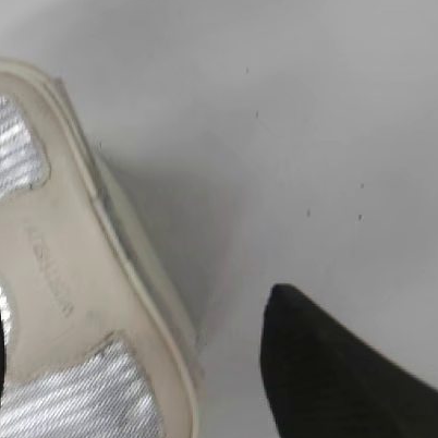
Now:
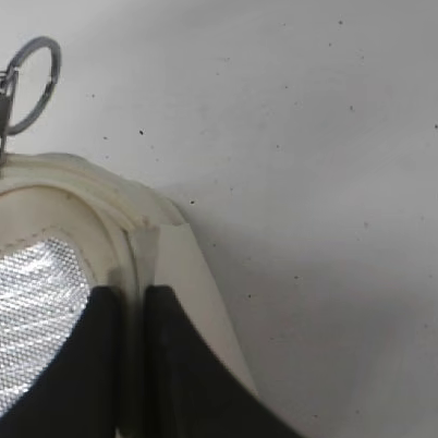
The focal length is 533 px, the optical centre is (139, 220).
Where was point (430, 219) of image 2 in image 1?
[253, 130]
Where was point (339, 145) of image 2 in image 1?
[190, 92]
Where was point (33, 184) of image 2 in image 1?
out of view
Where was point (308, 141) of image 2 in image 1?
[170, 92]
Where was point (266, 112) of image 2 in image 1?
[140, 77]
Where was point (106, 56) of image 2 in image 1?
[26, 53]
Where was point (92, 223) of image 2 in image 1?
[25, 90]
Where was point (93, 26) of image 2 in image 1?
[14, 34]
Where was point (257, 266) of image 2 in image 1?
[149, 180]
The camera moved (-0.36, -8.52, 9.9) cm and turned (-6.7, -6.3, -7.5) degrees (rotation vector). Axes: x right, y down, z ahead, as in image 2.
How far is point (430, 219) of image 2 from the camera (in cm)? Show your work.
In image 1: (253, 130)
Lens distortion: small
Corrected for the turn = (253, 130) rotated by (6.7, 6.3, 7.5) degrees = (336, 81)
Shift in y = 81 - 219 = -138 px
Pixels from centre = 81 - 220 = -139 px
Depth = (focal length * move down - pixels from centre * move ahead) / shift = (533 * (-8.52) - (-139) * 9.9) / (-138) = (-4541.16 - (-1376.1)) / (-138) = -3165.06 / (-138) = 22.9 cm
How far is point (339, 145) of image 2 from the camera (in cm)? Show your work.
In image 1: (190, 92)
Lens distortion: small
Corrected for the turn = (190, 92) rotated by (6.7, 6.3, 7.5) degrees = (274, 33)
Shift in y = 33 - 145 = -112 px
Pixels from centre = 33 - 220 = -187 px
Depth = (focal length * move down - pixels from centre * move ahead) / shift = (533 * (-8.52) - (-187) * 9.9) / (-112) = (-4541.16 - (-1851.3)) / (-112) = -2689.86 / (-112) = 24.0 cm
